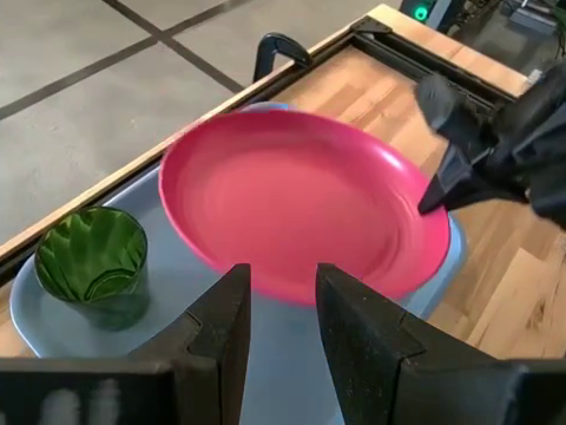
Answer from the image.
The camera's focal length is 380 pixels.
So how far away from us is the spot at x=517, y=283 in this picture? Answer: 49.5 cm.
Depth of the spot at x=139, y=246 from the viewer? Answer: 32.6 cm.
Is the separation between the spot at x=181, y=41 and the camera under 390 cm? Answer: Yes.
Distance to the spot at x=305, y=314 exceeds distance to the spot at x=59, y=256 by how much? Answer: 10.6 cm.
